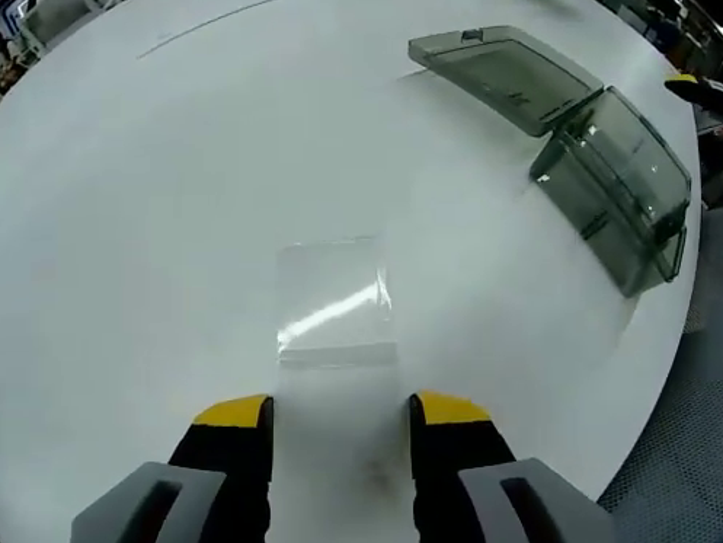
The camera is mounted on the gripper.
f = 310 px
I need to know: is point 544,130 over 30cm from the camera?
No.
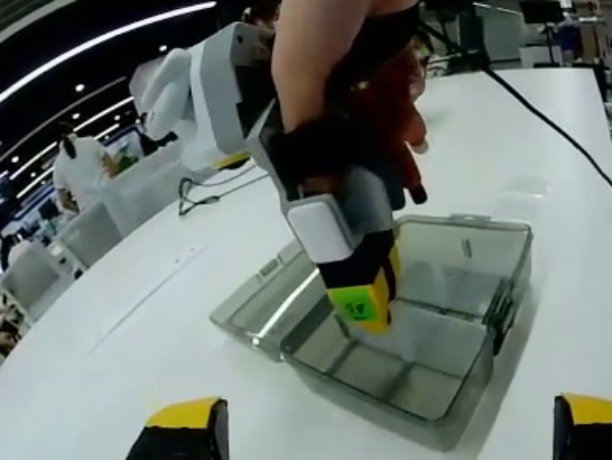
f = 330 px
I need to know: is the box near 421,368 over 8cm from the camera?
Yes.
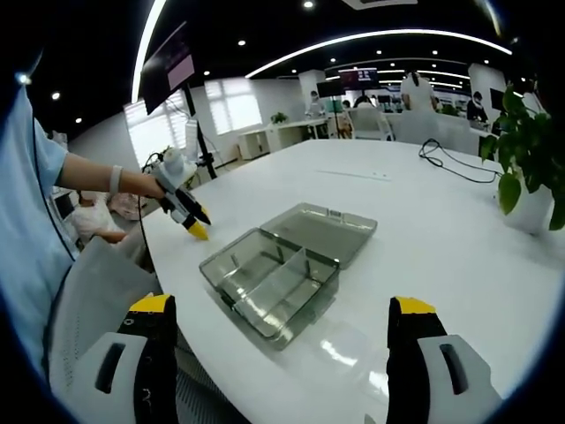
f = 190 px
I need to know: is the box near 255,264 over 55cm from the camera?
No.
